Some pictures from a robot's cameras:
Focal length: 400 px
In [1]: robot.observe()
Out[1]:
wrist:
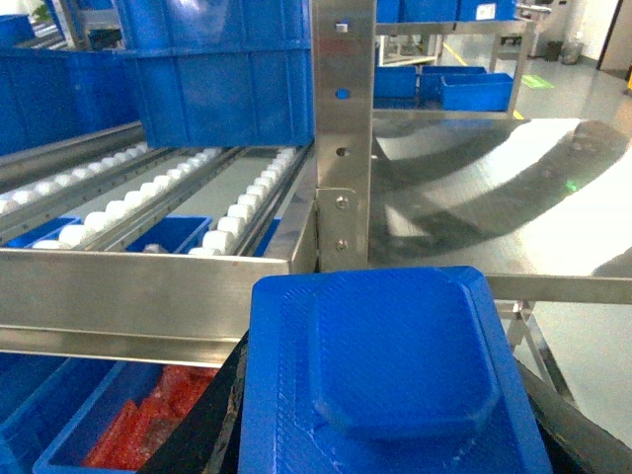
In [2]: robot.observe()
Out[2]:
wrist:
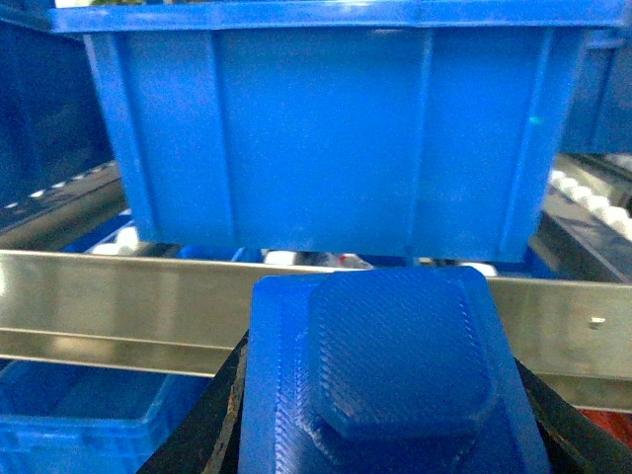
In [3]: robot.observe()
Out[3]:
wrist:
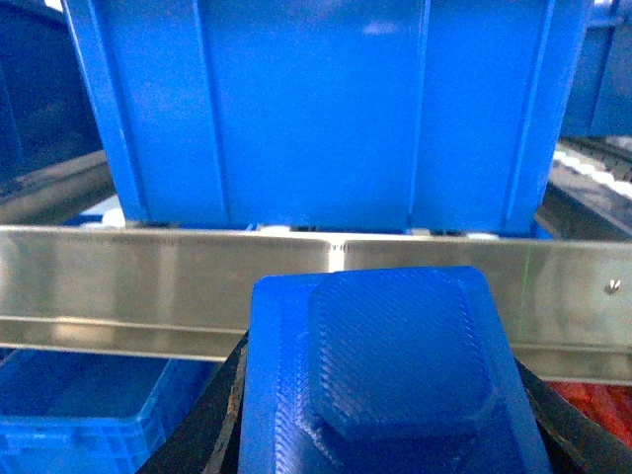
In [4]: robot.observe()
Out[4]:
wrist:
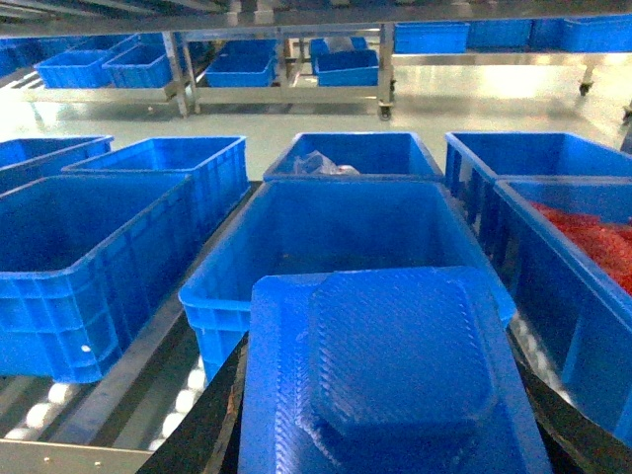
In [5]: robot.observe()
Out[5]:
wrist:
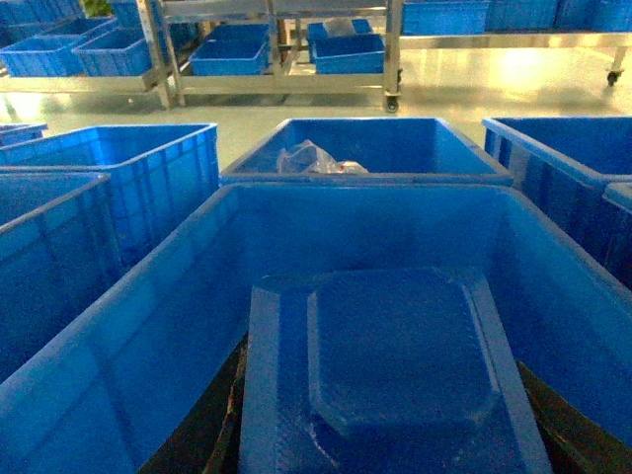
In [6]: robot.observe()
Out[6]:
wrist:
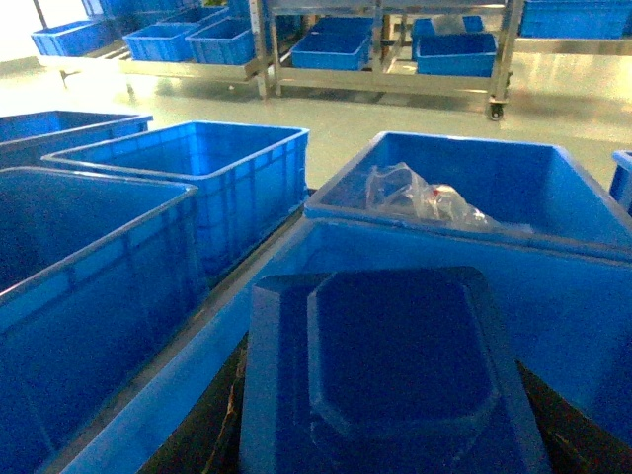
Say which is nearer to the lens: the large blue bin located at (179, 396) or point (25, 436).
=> The large blue bin located at (179, 396)
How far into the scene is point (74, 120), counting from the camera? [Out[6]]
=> 104.8 cm
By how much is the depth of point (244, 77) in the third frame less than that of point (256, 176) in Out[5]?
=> 21.9 cm
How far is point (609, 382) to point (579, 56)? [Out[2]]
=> 21.2 cm
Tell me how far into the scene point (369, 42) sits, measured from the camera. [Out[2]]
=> 23.5 cm
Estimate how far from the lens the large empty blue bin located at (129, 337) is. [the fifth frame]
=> 25.1 cm
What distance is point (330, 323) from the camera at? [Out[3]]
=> 6.7 cm
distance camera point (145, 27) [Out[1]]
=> 66.6 cm
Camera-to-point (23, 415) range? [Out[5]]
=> 17.4 cm
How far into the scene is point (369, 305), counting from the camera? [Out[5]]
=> 7.1 cm
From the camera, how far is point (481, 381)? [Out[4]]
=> 6.2 cm
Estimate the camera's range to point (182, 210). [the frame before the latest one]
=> 75.5 cm
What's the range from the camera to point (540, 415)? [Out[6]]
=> 6.6 cm
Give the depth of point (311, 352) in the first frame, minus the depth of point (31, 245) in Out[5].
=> -32.2 cm
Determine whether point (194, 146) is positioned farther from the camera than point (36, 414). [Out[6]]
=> Yes
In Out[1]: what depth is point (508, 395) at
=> 6.3 cm
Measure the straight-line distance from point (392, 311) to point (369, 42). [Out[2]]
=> 21.3 cm
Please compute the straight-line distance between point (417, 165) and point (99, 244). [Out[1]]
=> 54.4 cm
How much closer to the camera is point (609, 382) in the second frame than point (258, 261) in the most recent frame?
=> 41.1 cm
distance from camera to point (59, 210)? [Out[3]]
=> 38.5 cm
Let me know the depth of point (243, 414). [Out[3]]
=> 6.4 cm
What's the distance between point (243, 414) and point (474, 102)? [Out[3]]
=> 24.3 cm
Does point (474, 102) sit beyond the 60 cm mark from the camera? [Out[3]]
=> No
